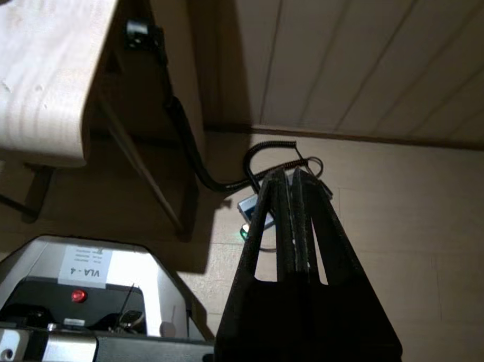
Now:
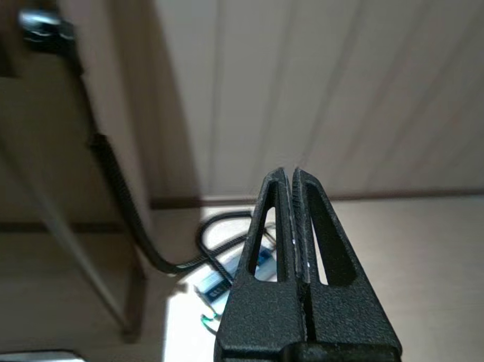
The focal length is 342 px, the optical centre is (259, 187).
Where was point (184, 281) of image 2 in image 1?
[230, 198]
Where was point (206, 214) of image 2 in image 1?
[255, 140]
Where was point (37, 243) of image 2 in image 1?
[111, 151]
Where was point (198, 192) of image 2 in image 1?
[249, 120]
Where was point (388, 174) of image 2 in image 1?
[433, 126]
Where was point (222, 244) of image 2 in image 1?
[266, 171]
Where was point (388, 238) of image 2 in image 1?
[420, 185]
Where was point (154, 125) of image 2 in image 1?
[215, 65]
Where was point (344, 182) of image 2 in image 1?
[387, 126]
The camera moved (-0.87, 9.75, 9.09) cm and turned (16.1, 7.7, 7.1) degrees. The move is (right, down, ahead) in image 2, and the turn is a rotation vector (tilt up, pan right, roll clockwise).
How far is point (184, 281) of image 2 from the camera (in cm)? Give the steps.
Same point in image 1: (230, 198)
Lens distortion: small
Without the rotation = (230, 198) rotated by (-16.1, -7.7, -7.1) degrees = (188, 306)
Shift in y = 306 - 281 = 25 px
Pixels from centre = 306 - 187 = 119 px
Depth = (focal length * move down - pixels from centre * move ahead) / shift = (342 * 9.75 - 119 * 9.09) / 25 = (3334.5 - 1081.71) / 25 = 2252.79 / 25 = 90.1 cm
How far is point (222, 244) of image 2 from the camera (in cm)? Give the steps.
Same point in image 1: (266, 171)
Lens distortion: small
Without the rotation = (266, 171) rotated by (-16.1, -7.7, -7.1) degrees = (223, 271)
Shift in y = 271 - 244 = 27 px
Pixels from centre = 271 - 187 = 84 px
Depth = (focal length * move down - pixels from centre * move ahead) / shift = (342 * 9.75 - 84 * 9.09) / 27 = (3334.5 - 763.56) / 27 = 2570.94 / 27 = 95.2 cm
